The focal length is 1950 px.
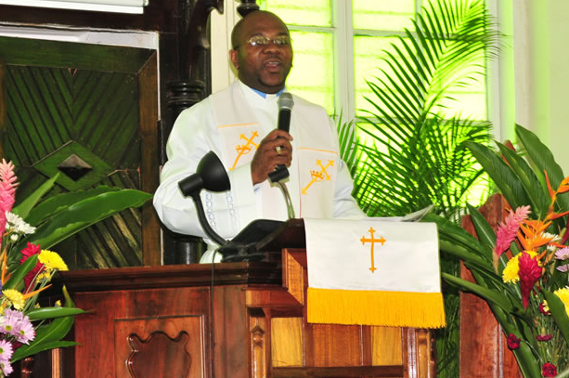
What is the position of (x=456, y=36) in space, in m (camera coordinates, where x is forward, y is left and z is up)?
(11.56, -1.02, 0.90)

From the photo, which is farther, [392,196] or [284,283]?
[392,196]

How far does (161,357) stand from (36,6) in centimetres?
318

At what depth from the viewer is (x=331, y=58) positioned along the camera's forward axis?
40.3 feet

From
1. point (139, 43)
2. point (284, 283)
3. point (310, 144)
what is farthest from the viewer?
point (139, 43)

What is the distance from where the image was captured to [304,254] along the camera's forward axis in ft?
22.3

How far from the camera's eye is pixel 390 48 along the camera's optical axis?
1239cm

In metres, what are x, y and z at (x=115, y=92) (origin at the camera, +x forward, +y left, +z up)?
(9.74, 0.84, 0.48)

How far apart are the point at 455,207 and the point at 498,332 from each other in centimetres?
215

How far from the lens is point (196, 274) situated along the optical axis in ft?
22.2

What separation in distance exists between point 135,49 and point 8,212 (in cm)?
346

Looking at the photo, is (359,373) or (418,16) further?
(418,16)

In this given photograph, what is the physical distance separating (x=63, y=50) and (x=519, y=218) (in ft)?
9.54

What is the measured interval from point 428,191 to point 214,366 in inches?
164

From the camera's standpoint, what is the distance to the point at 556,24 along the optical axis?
12.2 m

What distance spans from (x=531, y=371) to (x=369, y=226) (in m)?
1.66

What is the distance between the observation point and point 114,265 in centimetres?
963

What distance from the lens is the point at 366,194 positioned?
1100cm

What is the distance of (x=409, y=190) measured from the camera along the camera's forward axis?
10.7 meters

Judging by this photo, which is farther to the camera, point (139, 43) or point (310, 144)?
point (139, 43)

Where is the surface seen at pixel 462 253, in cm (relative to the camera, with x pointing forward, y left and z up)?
(809, -74, -26)

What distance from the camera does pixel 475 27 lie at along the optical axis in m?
11.5

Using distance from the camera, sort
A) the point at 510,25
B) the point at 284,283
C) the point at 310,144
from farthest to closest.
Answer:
the point at 510,25 → the point at 310,144 → the point at 284,283
